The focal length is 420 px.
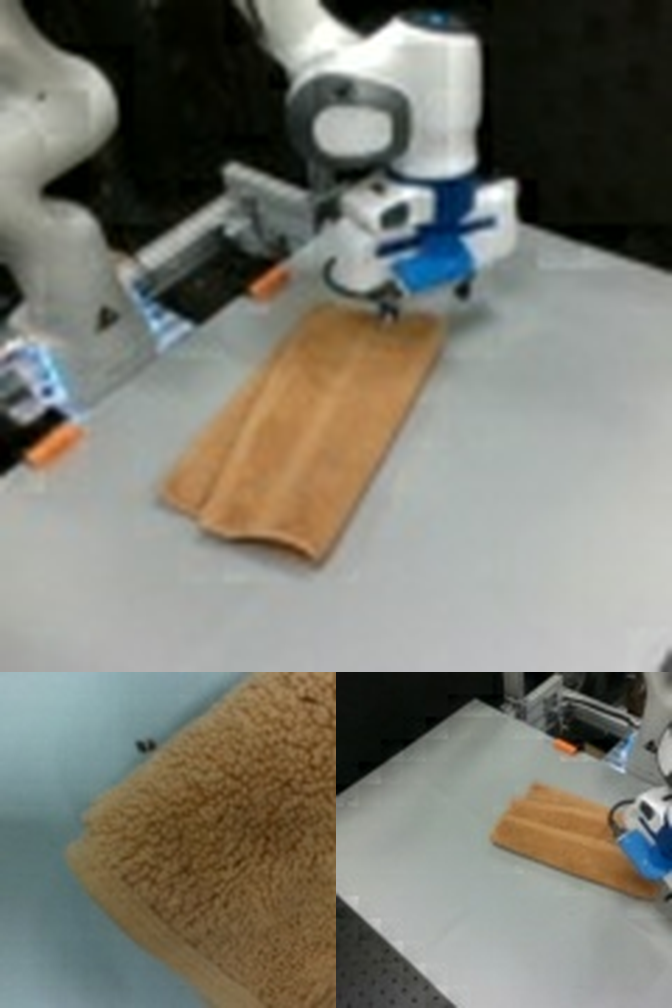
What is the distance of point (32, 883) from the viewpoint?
115 millimetres

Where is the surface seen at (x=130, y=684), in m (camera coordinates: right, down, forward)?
(-0.012, -0.040, 0.103)

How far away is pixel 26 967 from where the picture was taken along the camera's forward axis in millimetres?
122

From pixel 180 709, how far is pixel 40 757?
37 millimetres

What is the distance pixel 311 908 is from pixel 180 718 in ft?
0.181

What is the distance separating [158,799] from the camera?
0.084 metres

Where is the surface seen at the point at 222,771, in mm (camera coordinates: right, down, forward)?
(8, -16, 83)

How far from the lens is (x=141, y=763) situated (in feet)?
0.351

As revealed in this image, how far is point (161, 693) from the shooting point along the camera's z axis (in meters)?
0.103

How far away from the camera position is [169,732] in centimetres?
10.5

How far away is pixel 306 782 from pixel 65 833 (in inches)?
2.44

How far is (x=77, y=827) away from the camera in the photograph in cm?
11.1

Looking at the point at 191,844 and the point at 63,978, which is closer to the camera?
the point at 191,844

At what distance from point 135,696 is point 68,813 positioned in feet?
0.111

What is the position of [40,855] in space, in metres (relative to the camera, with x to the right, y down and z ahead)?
(-0.037, 0.001, 0.113)

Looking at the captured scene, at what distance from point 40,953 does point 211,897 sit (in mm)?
61

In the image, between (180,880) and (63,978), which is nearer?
(180,880)

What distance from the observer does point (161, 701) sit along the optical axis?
104mm

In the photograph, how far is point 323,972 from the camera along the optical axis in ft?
0.345
